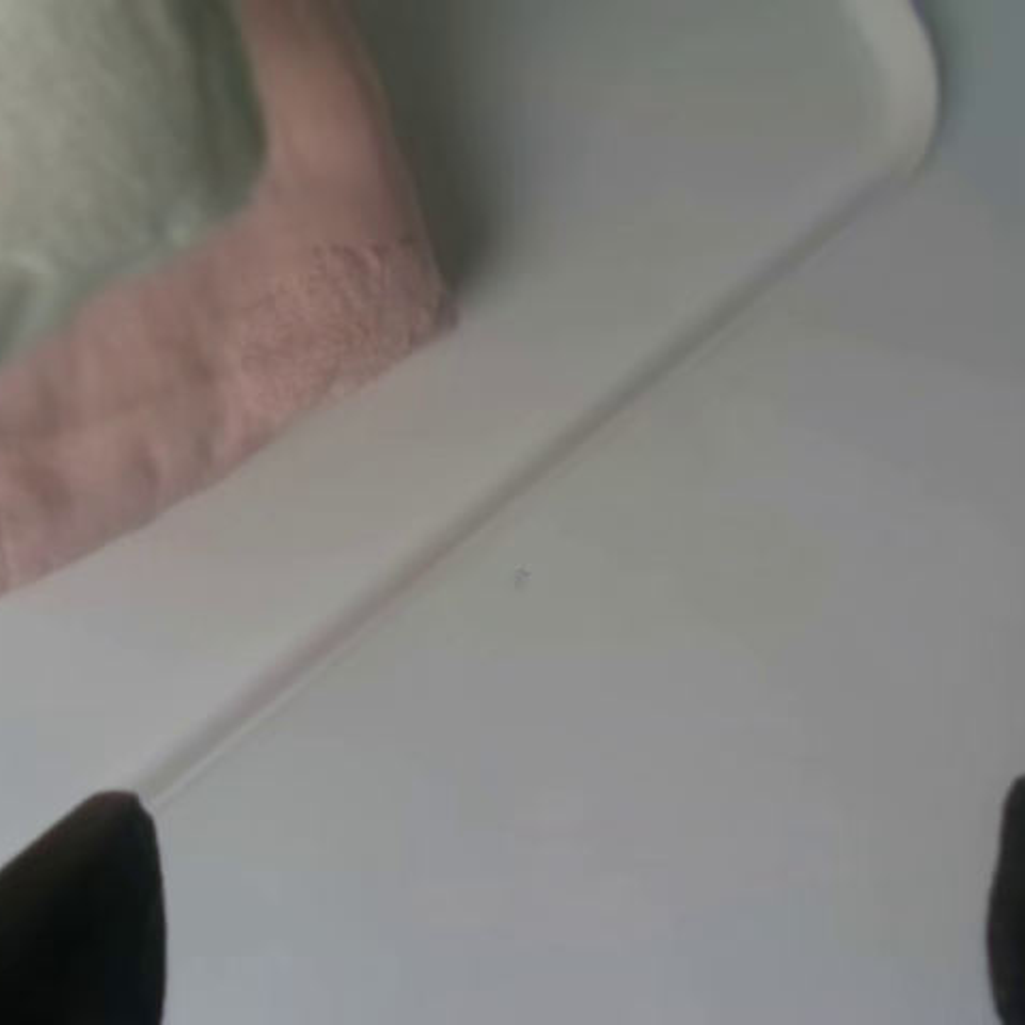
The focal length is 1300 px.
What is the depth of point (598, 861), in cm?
33.0
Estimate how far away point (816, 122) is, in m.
0.345
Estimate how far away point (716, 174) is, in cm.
33.8
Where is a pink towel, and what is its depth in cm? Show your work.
Position in the image: (195, 361)
Opposite edges: (39, 577), (383, 104)
Span in pixels = sqrt((383 - 39)^2 + (577 - 104)^2) = 585 px
Physical span ≈ 12.1 cm
Distance from the camera = focal length * physical span / span in pixels = 1300 * 12.1 / 585 = 26.9 cm
